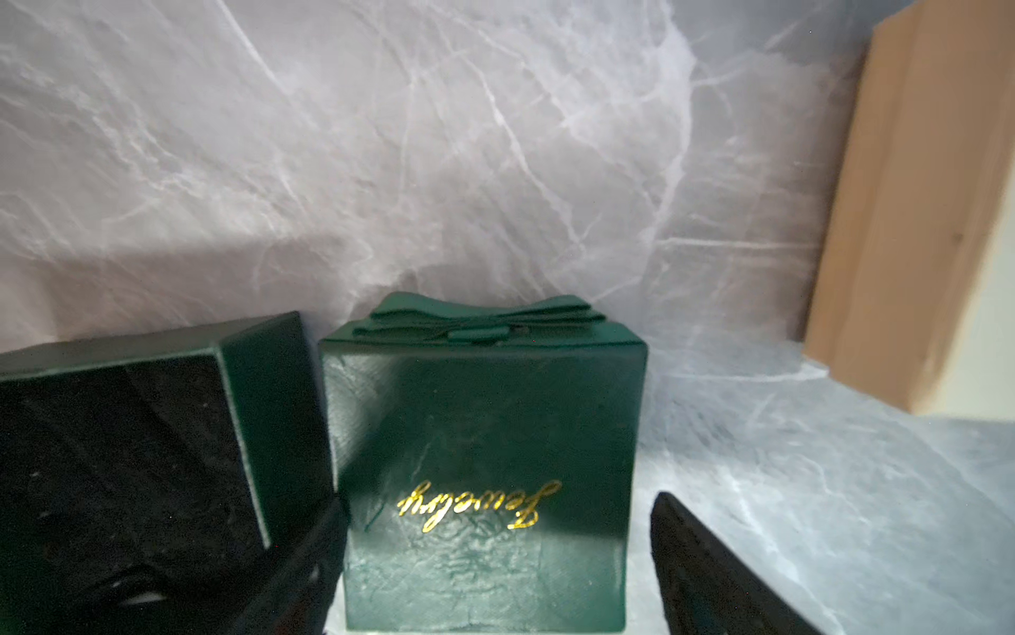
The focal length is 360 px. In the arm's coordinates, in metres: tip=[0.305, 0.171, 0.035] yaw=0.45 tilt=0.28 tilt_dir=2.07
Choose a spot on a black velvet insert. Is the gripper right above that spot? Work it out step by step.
Black velvet insert: pixel (121, 468)
Spot straight below the gripper: (498, 512)
Error right in the image: about -0.101 m
Error up in the image: about 0.010 m
Image right, in the arm's axes = (cos(yaw), sin(yaw)) = (cos(0.45), sin(0.45)) = (0.900, 0.435)
Image up, in the arm's axes = (-sin(yaw), cos(yaw)) = (-0.435, 0.900)
Move = error right * image right + error up * image up = -0.101 * (0.900, 0.435) + 0.010 * (-0.435, 0.900) = (-0.095, -0.035) m
Goal = tip + move = (0.305, 0.171) + (-0.095, -0.035) = (0.210, 0.136) m
Length of the move = sqrt((-0.095)^2 + (-0.035)^2) = 0.101 m
Lined up (within 0.02 m)? 0.101 >= 0.02, so no
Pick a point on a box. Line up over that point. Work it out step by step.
Box: pixel (442, 559)
Spot straight below the gripper: (498, 512)
Error right in the image: about -0.014 m
Error up in the image: about -0.009 m
Image right, in the arm's axes = (cos(yaw), sin(yaw)) = (cos(0.45), sin(0.45)) = (0.900, 0.435)
Image up, in the arm's axes = (-sin(yaw), cos(yaw)) = (-0.435, 0.900)
Move = error right * image right + error up * image up = -0.014 * (0.900, 0.435) + (-0.009) * (-0.435, 0.900) = (-0.009, -0.014) m
Goal = tip + move = (0.305, 0.171) + (-0.009, -0.014) = (0.296, 0.157) m
Length of the move = sqrt((-0.009)^2 + (-0.014)^2) = 0.017 m
Lined up before moving (within 0.02 m)? 0.017 < 0.02, so yes
